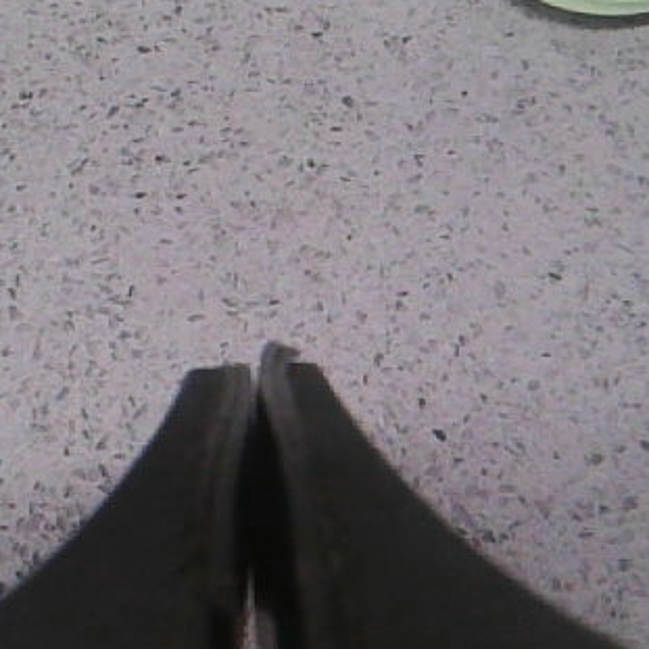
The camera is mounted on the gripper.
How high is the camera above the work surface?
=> about 198 mm
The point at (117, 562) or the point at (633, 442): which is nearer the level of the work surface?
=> the point at (633, 442)
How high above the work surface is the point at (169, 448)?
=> about 104 mm
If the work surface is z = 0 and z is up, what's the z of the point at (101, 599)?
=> about 124 mm
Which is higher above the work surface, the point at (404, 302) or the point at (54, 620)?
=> the point at (54, 620)
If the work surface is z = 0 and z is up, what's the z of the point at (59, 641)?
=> about 128 mm
